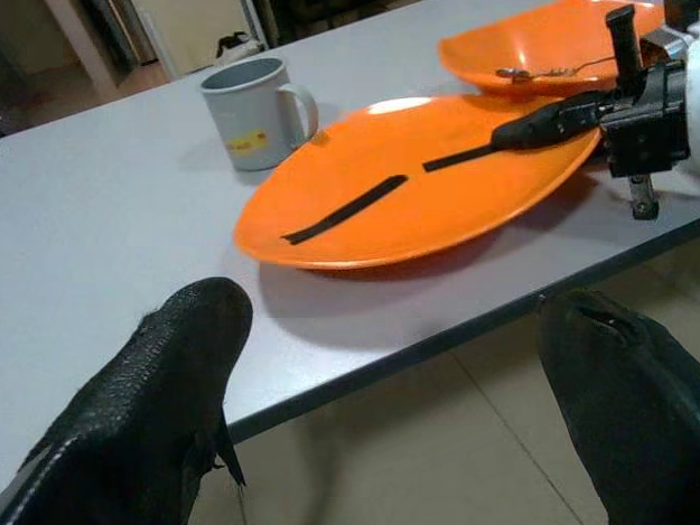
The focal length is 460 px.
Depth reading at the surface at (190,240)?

Estimated at 14.5 inches.

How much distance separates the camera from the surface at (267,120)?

Maybe 15.7 inches.

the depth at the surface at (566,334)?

It's 3.4 inches away.

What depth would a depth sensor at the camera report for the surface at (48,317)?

Approximately 13.3 inches.

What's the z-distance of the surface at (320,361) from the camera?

Depth: 9.7 inches.

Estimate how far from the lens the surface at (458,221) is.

Its depth is about 11.1 inches.

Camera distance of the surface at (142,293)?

I'd estimate 13.0 inches.

